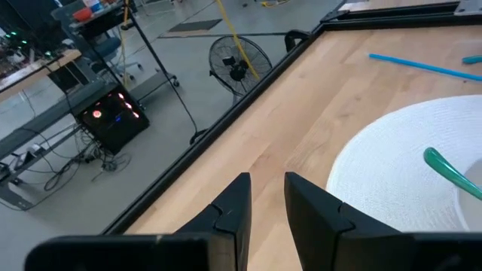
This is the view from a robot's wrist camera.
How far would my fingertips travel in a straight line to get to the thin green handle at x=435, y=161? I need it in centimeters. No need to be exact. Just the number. 18
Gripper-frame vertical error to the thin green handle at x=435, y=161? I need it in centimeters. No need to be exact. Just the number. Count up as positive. -3
